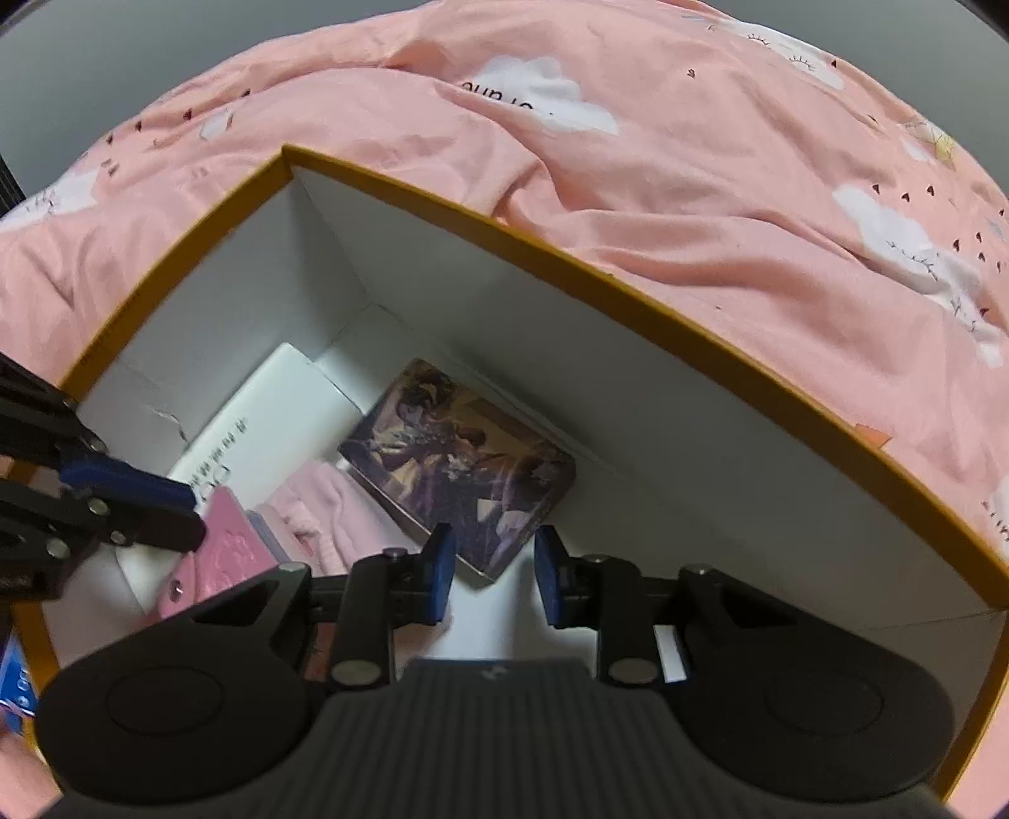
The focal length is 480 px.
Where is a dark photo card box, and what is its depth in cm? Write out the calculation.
Location: (458, 473)
Edge pixels: (412, 523), (497, 408)
Apparent span = √((497 - 412)² + (523 - 408)²) = 143 px
True span ≈ 5.9 cm
Depth = focal length × true span / apparent span = 480 × 5.9 / 143 = 19.8 cm
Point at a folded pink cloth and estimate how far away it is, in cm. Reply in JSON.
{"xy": [322, 506], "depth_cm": 17.5}
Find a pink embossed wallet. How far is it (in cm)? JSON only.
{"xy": [222, 561], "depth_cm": 14.7}
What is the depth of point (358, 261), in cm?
21.7
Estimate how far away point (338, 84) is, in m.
0.298
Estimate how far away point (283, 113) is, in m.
0.278
